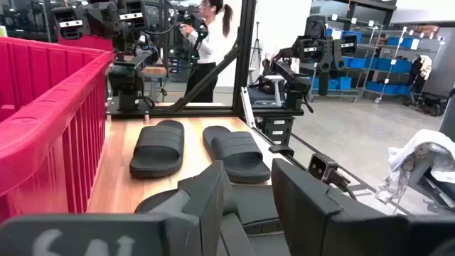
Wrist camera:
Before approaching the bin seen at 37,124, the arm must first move 9.4 centimeters to the left and 2.4 centimeters up.
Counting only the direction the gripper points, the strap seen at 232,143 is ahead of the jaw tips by 34.7 centimeters.
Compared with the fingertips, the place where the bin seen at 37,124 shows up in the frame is higher.
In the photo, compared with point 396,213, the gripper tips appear higher.
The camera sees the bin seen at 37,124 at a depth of 9.9 centimeters.
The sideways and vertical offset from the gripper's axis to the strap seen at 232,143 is 0.4 centimeters to the left and 13.4 centimeters down.
